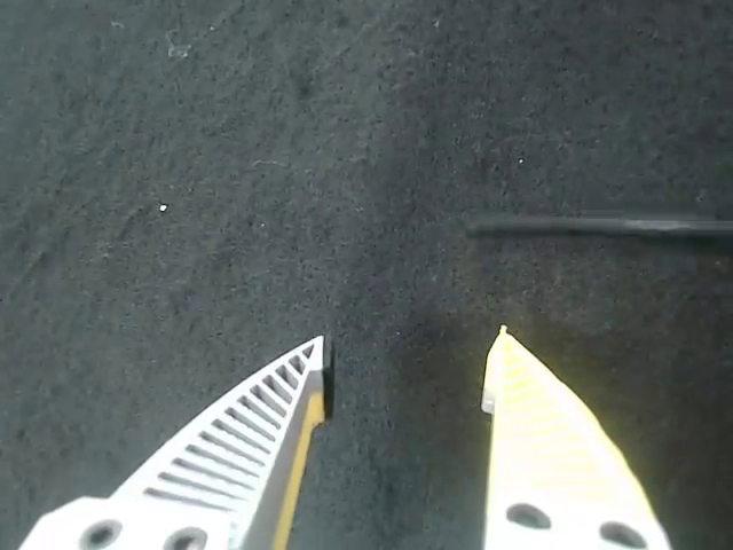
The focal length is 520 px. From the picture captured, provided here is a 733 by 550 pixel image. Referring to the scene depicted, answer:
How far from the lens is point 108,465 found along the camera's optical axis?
20.6 centimetres

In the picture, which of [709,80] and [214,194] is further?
[214,194]

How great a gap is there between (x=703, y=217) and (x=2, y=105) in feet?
1.049

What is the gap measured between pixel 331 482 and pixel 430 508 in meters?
0.034

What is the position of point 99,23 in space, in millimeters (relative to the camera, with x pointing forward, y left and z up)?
(260, 134, 125)

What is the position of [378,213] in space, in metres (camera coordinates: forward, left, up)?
(0.189, -0.004, 0.022)

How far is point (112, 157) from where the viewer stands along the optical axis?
0.238m

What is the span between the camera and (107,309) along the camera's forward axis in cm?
22.1

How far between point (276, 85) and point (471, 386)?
0.469 ft

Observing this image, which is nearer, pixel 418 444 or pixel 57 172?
pixel 418 444

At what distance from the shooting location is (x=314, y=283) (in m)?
0.192

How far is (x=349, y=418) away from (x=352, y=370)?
0.016 m

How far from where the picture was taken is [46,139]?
0.255 metres

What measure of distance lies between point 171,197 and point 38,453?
0.397 feet

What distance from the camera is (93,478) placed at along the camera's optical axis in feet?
0.677

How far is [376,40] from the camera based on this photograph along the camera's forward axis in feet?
0.668

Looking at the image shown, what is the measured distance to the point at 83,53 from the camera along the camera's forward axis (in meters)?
0.259

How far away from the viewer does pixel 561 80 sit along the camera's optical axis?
17.7 centimetres

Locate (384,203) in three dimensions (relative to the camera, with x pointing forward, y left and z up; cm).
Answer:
(18.9, -0.6, 2.6)

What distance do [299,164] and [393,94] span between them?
0.045 meters
